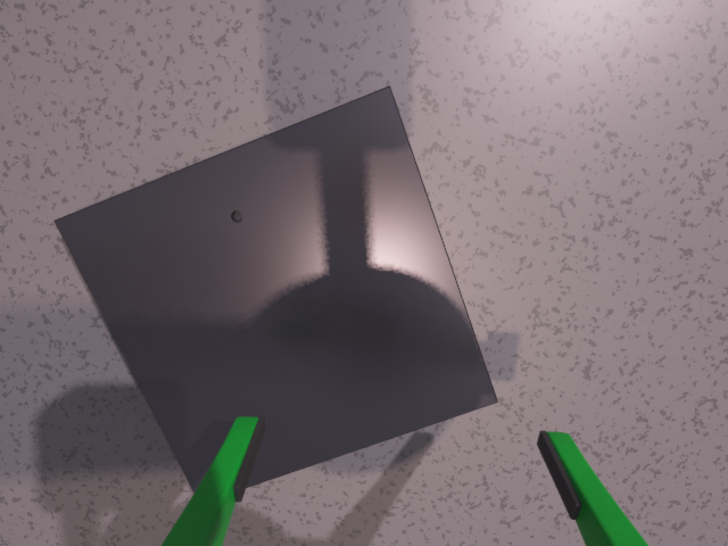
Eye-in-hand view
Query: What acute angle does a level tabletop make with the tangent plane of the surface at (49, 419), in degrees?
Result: 0°
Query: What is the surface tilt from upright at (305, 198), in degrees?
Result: 90°
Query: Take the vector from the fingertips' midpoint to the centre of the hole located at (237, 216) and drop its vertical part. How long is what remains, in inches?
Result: 3.1 inches
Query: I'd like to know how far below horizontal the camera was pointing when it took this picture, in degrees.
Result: 79°
